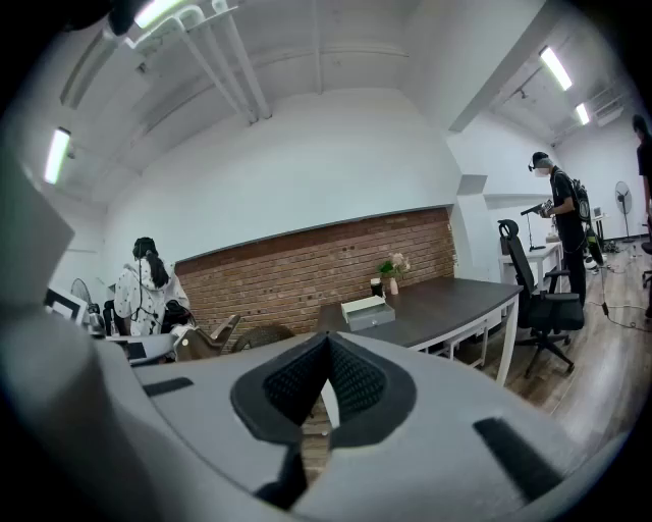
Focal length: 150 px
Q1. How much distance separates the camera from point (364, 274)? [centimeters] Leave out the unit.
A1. 131.0

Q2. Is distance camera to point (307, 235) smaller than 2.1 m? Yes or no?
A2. yes

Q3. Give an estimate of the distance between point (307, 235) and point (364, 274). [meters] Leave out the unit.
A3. 0.610

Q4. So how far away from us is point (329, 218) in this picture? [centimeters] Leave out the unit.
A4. 120.2

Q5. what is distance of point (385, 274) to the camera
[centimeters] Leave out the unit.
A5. 130.4

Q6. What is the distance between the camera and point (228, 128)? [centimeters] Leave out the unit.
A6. 126.8

